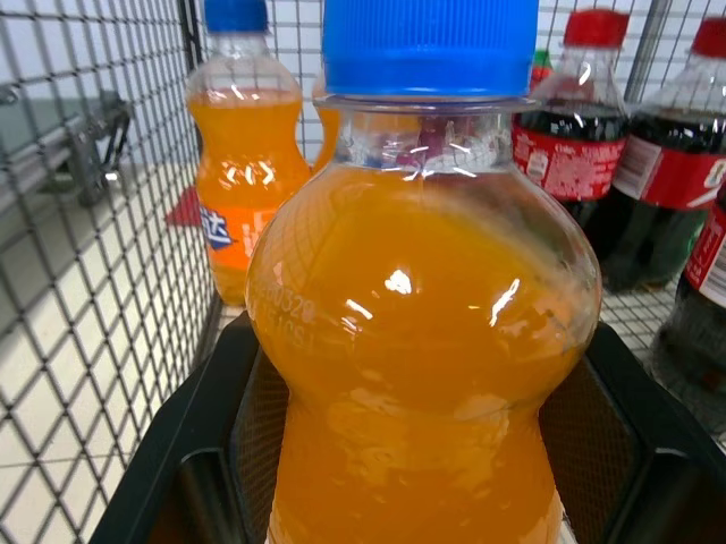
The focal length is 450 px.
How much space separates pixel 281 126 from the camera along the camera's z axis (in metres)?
0.239

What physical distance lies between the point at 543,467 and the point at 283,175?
0.200 m

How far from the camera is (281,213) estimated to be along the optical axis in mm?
77

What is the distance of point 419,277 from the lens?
0.204 feet

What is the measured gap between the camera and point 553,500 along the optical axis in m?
0.085

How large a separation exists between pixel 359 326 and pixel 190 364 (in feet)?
0.677

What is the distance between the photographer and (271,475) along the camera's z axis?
7.6cm

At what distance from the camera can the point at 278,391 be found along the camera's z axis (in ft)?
0.256

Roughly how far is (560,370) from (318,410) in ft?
0.123

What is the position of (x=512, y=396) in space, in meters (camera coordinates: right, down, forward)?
(0.022, 0.018, 0.064)

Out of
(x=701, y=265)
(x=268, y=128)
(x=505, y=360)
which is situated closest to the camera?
(x=505, y=360)

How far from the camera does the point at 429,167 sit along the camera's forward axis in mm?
66

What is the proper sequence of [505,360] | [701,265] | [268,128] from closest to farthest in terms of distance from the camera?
[505,360] → [701,265] → [268,128]

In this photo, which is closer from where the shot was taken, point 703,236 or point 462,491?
point 462,491

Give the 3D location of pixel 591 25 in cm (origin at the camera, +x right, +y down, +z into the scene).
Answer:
(12.2, -13.3, 23.7)

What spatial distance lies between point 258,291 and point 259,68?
196 mm

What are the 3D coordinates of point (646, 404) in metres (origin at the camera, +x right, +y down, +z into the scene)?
(0.040, 0.018, 0.062)

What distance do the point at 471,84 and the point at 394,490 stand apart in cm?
6.4

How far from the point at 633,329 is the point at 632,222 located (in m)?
0.068

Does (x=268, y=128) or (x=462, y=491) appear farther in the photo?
(x=268, y=128)

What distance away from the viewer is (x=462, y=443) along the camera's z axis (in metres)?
0.070

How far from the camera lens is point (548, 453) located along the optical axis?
0.265 feet

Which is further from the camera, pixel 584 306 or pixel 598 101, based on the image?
pixel 598 101
